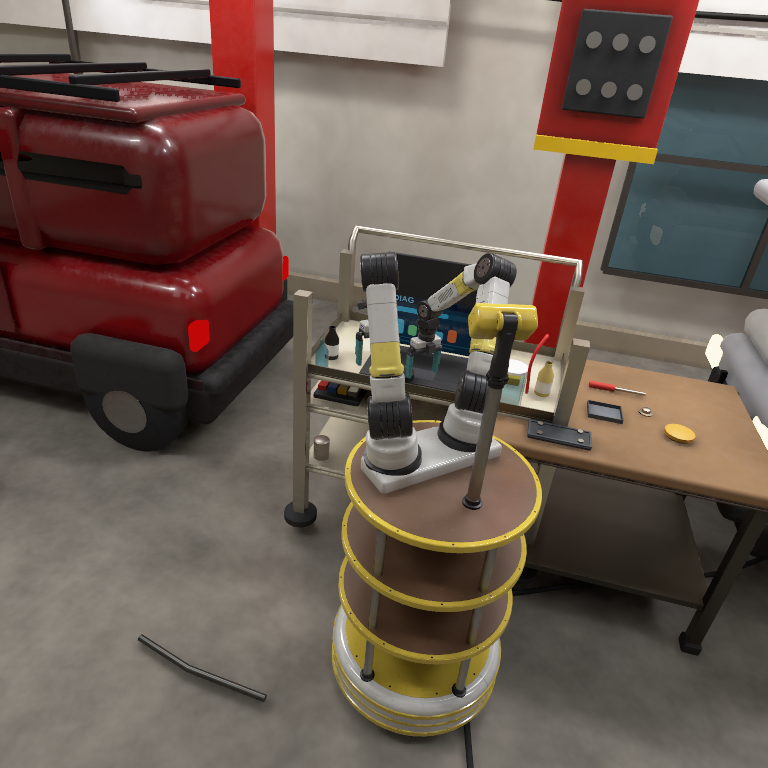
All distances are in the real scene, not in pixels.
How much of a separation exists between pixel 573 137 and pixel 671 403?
59.70 inches

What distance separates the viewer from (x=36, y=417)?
333.9cm

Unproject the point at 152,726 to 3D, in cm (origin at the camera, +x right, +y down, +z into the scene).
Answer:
(-75.5, 111.7, 194.1)

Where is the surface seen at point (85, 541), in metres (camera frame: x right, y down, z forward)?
(-1.300, 0.686, 2.591)

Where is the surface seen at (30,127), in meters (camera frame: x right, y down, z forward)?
(-1.534, -1.113, 2.582)

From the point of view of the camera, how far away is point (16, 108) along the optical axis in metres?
2.59

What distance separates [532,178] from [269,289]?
2120 mm

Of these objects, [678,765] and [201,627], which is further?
[201,627]

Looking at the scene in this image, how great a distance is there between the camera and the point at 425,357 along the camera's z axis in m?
2.49

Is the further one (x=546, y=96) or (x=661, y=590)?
(x=546, y=96)

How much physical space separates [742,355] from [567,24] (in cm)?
180.3

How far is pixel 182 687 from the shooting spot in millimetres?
2062

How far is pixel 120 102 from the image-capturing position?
256.7 cm

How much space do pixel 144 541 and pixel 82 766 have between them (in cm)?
93.8

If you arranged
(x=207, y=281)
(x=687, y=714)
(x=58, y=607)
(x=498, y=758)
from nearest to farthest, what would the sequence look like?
(x=498, y=758) < (x=687, y=714) < (x=58, y=607) < (x=207, y=281)

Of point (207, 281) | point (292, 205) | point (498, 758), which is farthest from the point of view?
point (292, 205)

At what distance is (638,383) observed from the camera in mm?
2514

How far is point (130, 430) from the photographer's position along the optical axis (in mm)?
3036

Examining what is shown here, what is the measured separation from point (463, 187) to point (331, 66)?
1281 millimetres

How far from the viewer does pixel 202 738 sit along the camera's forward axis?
1.92m

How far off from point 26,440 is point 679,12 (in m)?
3.83

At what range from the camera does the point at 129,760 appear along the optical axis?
72.73 inches

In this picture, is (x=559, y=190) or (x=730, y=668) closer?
(x=730, y=668)
